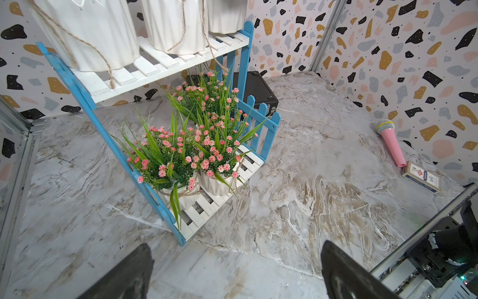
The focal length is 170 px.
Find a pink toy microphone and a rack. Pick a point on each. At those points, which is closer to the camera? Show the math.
Pink toy microphone: at (386, 128), depth ~ 60.4 cm
Rack: at (90, 89), depth ~ 18.1 cm
Compare the depths: 18.1 < 60.4
Answer: rack
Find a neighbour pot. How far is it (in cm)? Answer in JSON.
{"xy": [98, 21], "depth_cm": 17.1}
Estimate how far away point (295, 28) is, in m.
0.707
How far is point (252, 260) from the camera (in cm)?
34.6
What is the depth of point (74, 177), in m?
0.405
